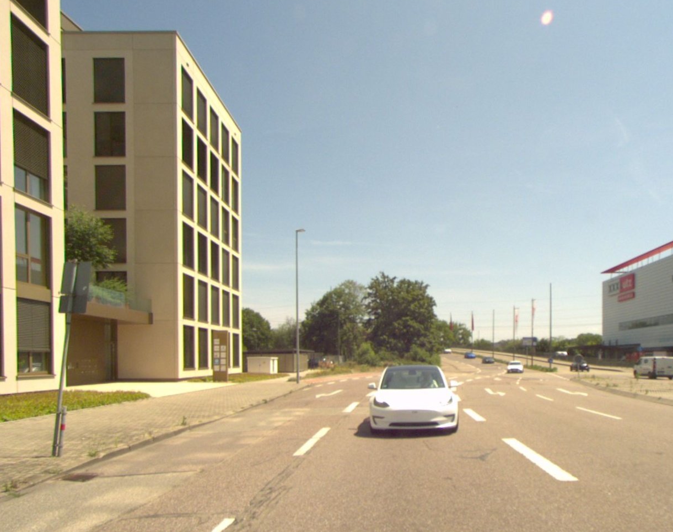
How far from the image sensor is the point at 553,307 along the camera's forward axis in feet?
206

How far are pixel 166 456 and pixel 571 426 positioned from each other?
899 centimetres

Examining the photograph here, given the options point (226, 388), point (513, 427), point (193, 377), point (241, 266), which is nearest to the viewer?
point (513, 427)

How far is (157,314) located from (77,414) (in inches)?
753

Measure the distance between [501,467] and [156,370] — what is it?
30.7 m

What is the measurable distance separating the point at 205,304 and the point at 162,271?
5532 mm

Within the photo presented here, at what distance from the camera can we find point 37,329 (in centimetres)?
2131

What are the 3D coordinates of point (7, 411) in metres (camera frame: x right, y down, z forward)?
(-9.45, 4.29, 15.08)

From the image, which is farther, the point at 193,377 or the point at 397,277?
the point at 397,277

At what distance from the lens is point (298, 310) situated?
110ft

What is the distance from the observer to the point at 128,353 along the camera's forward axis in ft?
113

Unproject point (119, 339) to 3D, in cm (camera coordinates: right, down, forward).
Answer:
(-1410, 503, 3453)

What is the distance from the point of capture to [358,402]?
1904 centimetres

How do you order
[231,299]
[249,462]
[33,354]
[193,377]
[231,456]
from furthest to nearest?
[231,299] → [193,377] → [33,354] → [231,456] → [249,462]

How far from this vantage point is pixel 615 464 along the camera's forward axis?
6.82 metres

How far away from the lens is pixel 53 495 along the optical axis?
711 cm

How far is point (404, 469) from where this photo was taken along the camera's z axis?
23.3 ft

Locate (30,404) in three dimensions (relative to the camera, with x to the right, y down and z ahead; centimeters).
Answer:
(-992, 461, 1699)

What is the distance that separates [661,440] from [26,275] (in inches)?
878

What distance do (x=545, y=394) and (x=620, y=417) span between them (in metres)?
8.95

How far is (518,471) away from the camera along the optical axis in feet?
21.9

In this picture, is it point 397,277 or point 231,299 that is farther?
point 397,277

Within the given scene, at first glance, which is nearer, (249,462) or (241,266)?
(249,462)
